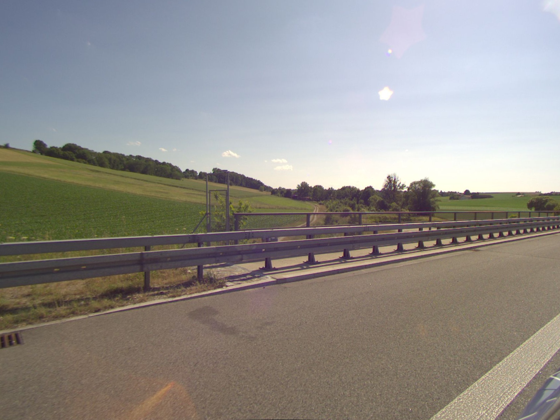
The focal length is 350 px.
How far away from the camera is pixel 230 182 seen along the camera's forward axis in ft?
27.9

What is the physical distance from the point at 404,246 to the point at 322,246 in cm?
479

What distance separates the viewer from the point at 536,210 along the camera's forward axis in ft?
78.2

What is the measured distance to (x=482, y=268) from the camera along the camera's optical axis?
840 centimetres

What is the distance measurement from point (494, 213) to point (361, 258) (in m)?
13.3

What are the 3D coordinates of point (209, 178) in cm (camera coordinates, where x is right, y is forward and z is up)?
(-190, 929, 82)

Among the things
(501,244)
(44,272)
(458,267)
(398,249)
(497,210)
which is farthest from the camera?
(497,210)

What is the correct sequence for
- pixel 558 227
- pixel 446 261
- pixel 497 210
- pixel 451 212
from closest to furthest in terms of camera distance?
pixel 446 261, pixel 451 212, pixel 497 210, pixel 558 227

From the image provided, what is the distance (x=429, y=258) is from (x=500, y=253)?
3332 mm

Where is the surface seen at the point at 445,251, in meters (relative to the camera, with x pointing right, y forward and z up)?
(5.33, 11.20, -1.27)

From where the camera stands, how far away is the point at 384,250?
35.2ft

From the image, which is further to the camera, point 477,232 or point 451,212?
point 451,212

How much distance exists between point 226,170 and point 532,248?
38.1ft

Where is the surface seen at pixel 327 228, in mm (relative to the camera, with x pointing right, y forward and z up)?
(1179, 8637, -436)

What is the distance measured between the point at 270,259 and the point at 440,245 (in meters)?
7.36

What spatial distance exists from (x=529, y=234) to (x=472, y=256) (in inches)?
402

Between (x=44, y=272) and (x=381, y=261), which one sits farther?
(x=381, y=261)

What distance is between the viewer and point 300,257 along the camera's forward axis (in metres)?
9.12

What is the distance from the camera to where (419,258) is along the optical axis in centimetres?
1004

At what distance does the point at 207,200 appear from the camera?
30.0ft

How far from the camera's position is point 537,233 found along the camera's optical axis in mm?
19116

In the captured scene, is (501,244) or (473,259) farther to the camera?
(501,244)

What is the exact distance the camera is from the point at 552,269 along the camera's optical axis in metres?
8.36
